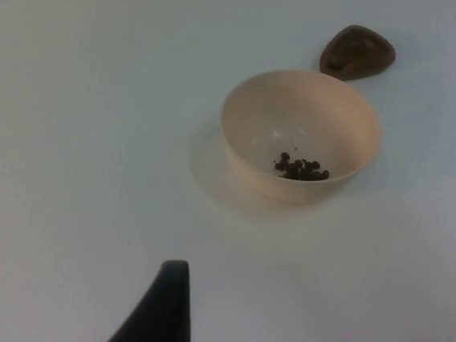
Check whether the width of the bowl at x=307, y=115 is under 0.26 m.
yes
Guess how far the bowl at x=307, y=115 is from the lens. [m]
Approximately 0.519 m.
